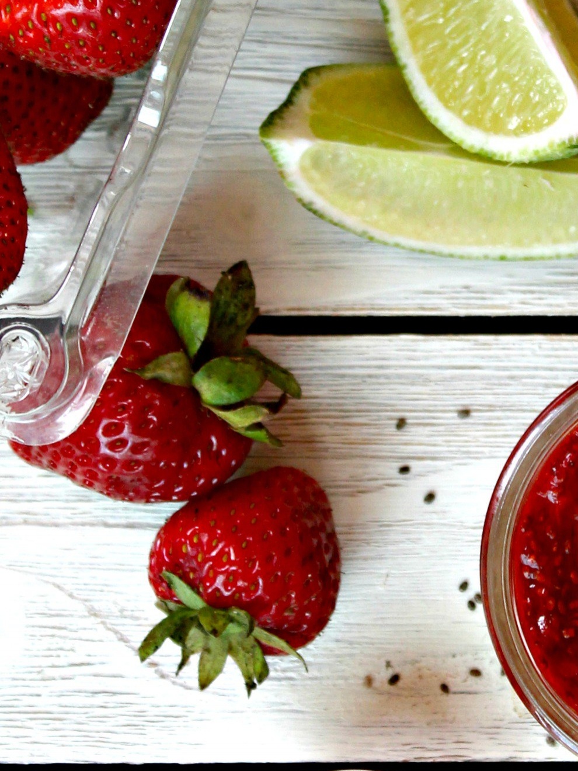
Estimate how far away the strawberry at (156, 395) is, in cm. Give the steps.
Edges: (245, 261), (58, 474)
Physical size ≈ 4.5 cm
Size in pixels = √((245 - 58)² + (474 - 261)²) = 283 px
Focal length ≈ 2760 px
Depth = focal length · physical size / size in pixels = 2760 · 4.5 / 283 = 43.9 cm
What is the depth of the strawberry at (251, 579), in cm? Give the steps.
Edges: (249, 474), (249, 692)
Physical size ≈ 3.5 cm
Size in pixels = 692 - 474 = 218 px
Depth = focal length · physical size / size in pixels = 2760 · 3.5 / 218 = 44.3 cm
